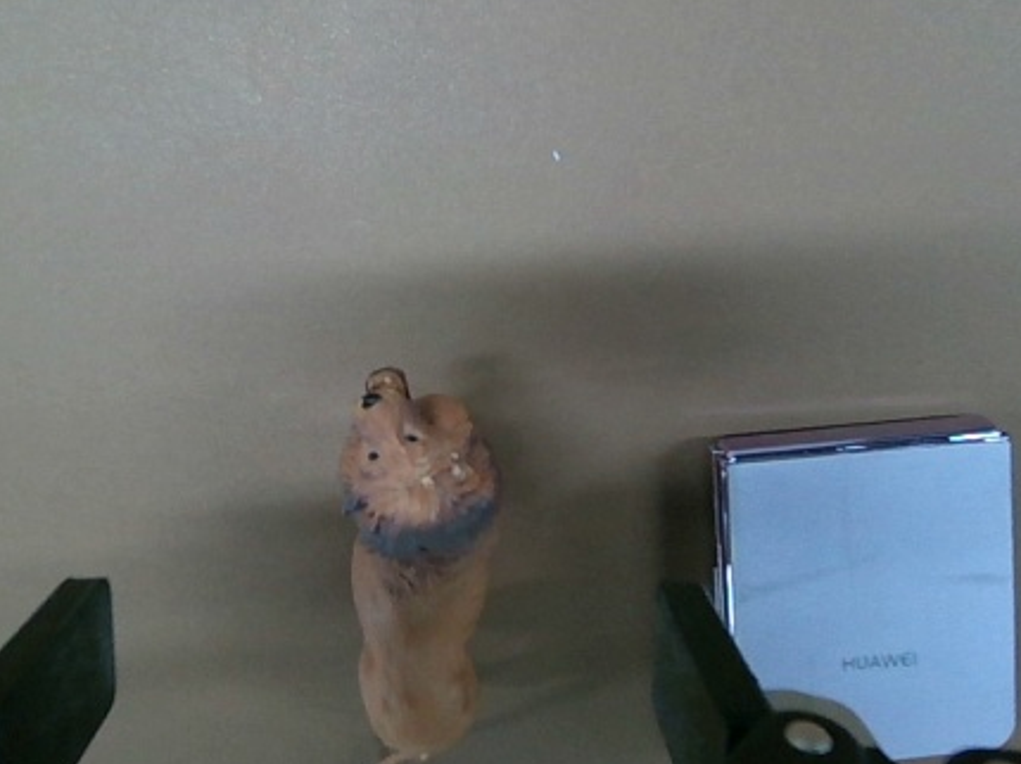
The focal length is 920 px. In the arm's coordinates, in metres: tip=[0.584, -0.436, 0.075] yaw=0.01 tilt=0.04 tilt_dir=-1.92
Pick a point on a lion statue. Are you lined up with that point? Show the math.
Lion statue: pixel (416, 589)
Spot straight below the gripper: (392, 563)
Gap right in the image: about 0.004 m
Gap up in the image: about -0.011 m
Image right, in the arm's axes = (cos(yaw), sin(yaw)) = (cos(0.01), sin(0.01)) = (1.000, 0.010)
Image up, in the arm's axes = (-sin(yaw), cos(yaw)) = (-0.010, 1.000)
Move = gap right * image right + gap up * image up = 0.004 * (1.000, 0.010) + (-0.011) * (-0.010, 1.000) = (0.004, -0.011) m
New position = tip + move = (0.584, -0.436) + (0.004, -0.011) = (0.588, -0.447) m
Distance to move = sqrt(0.004^2 + (-0.011)^2) = 0.012 m
Lined up (within 0.02 m)? 0.012 < 0.02, so yes
